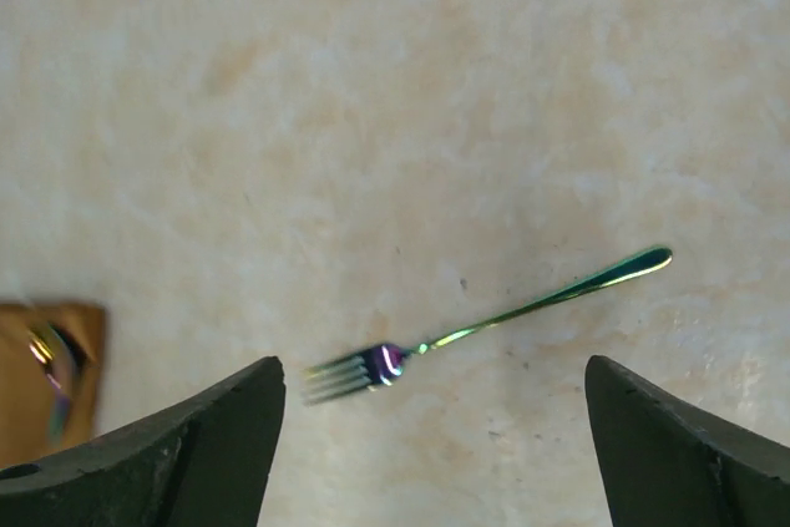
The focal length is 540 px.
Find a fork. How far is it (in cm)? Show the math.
Position in the image: (365, 369)
Edges: (305, 391), (666, 265)
Apparent span = √((666 - 305)² + (391 - 265)²) = 382 px
Physical span ≈ 21.6 cm
Distance = focal length · physical span / apparent span = 540 · 21.6 / 382 = 30.5 cm
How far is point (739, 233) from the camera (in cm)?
26.2
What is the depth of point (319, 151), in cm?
33.5
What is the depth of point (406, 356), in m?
0.308
